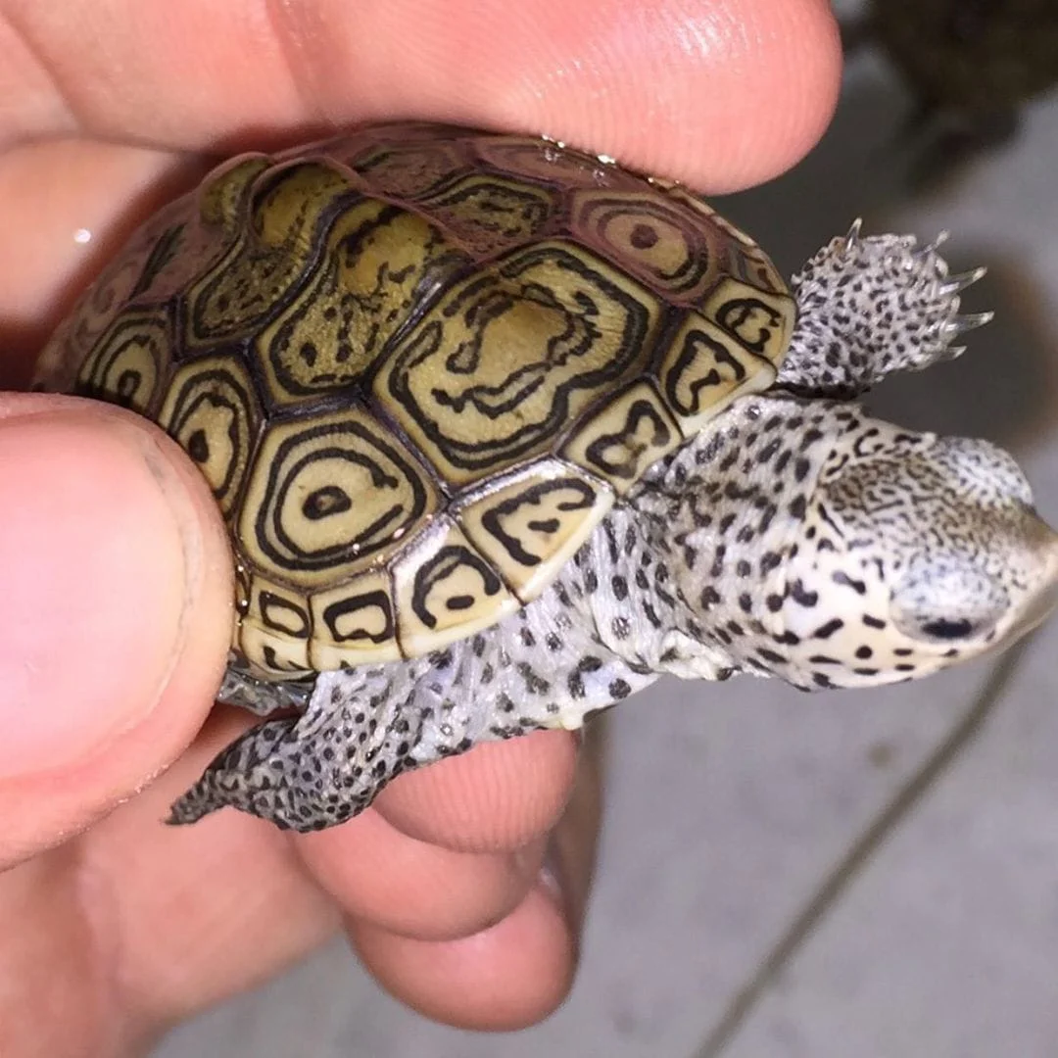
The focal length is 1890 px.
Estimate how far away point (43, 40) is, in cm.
9.3
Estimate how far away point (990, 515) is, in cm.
7.3
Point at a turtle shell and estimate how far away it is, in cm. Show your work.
Position in the image: (419, 372)
Opposite edges: (43, 383), (784, 293)
Span in pixels = sqrt((784 - 43)**2 + (383 - 293)**2) = 746 px
Actual span ~ 3.0 cm
Depth = focal length * actual span / span in pixels = 1890 * 3.0 / 746 = 7.6 cm
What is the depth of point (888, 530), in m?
0.072
